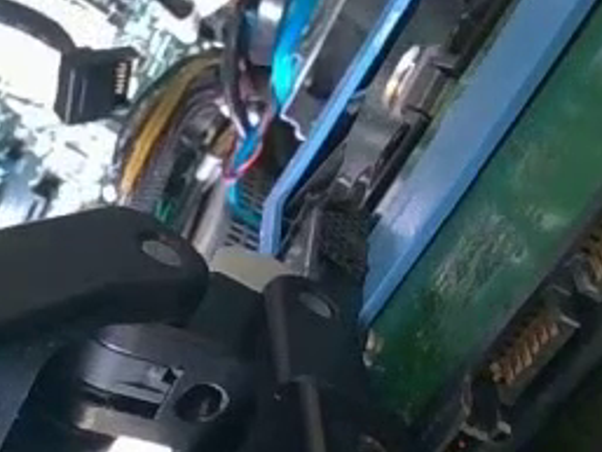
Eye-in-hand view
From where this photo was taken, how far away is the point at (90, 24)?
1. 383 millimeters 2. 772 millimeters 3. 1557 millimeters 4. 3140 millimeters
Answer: 1
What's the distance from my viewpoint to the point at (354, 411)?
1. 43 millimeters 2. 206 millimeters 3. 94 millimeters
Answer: 3
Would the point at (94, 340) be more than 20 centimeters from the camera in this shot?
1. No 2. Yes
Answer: 1
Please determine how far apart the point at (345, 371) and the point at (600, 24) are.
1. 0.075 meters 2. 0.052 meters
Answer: 2
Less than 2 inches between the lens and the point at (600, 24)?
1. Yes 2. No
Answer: 2
